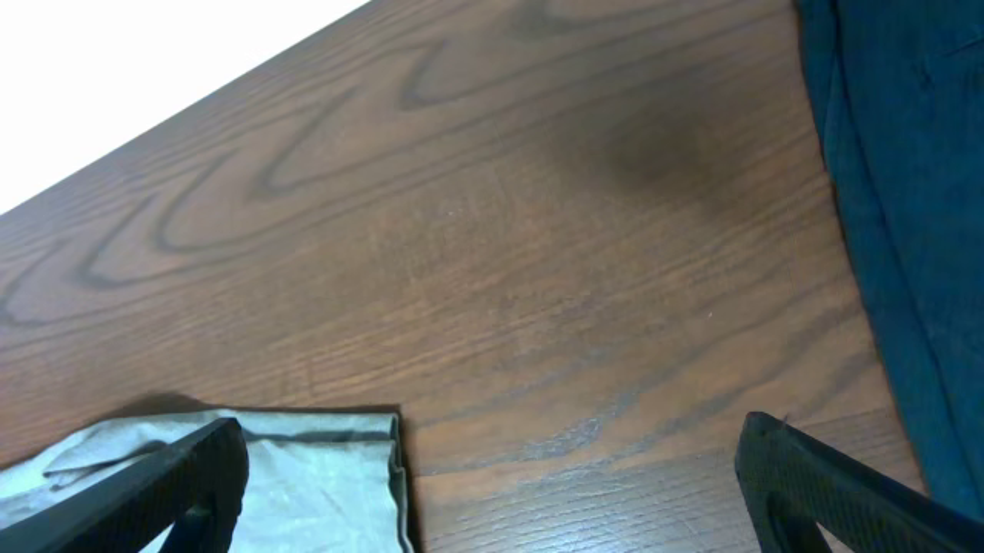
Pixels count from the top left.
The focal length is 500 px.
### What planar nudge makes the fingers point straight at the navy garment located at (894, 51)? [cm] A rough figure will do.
Right 19cm, then up 7cm.

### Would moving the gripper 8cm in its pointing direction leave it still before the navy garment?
Yep.

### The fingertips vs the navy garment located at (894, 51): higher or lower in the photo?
Lower.

